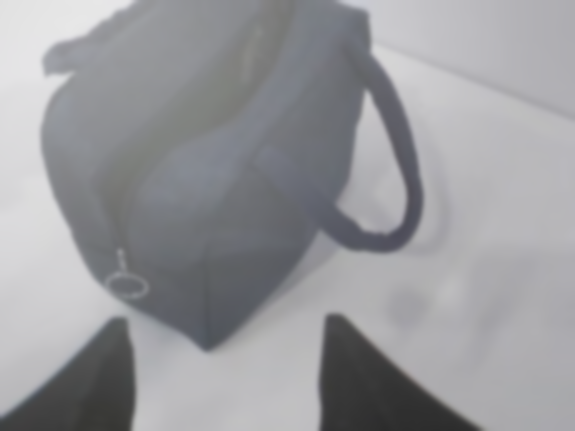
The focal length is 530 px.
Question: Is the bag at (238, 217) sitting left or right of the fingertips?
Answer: right

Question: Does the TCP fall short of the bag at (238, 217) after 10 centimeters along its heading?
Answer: yep

